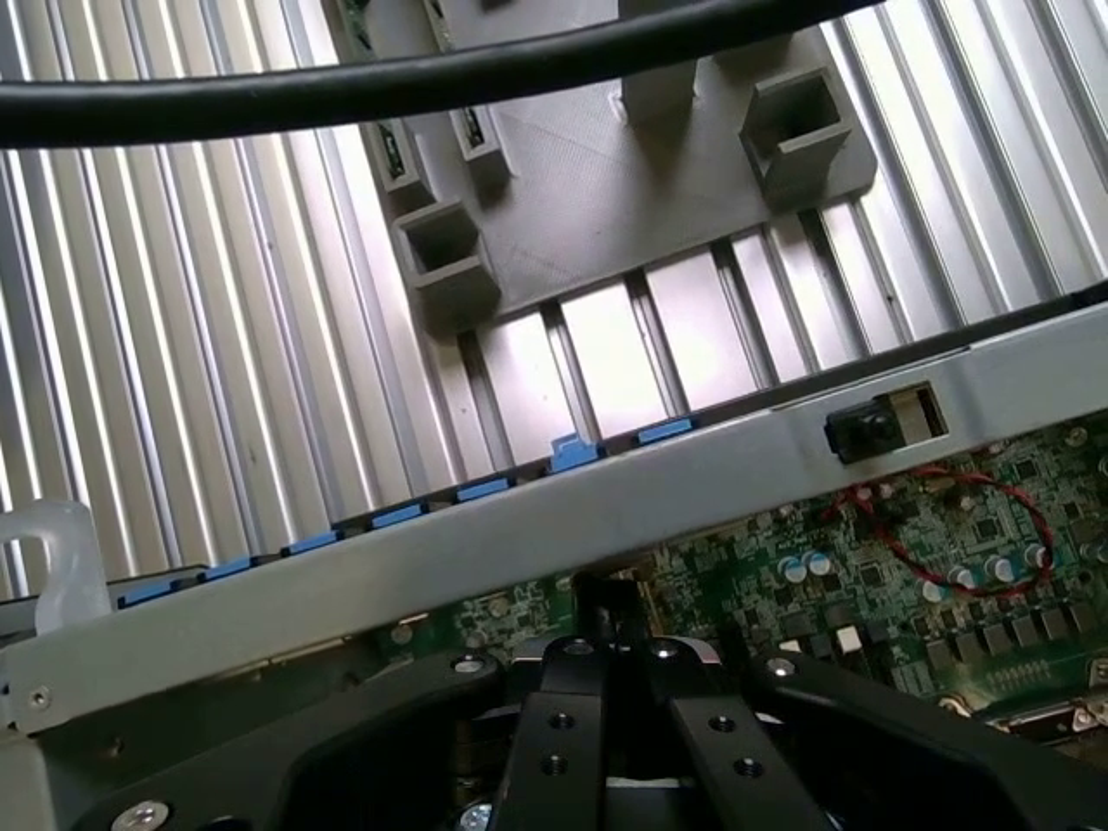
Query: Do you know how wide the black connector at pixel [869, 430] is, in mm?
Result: ~11 mm.
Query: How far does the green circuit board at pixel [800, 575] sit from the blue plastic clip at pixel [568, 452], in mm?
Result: ~141 mm.
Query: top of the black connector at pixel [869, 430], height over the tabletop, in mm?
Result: ~178 mm.
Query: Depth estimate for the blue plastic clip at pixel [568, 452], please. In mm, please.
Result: ~154 mm.
